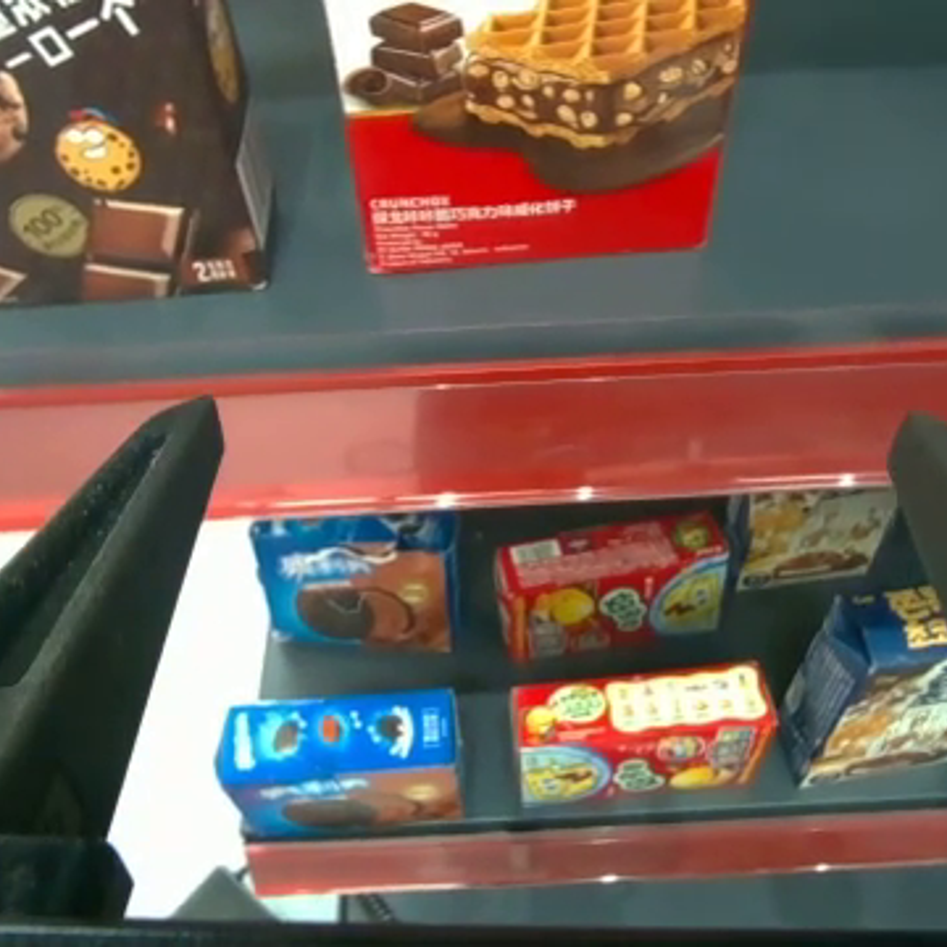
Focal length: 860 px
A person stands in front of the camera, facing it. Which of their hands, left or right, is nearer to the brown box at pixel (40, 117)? Right
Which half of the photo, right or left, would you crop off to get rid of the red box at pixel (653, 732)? Right
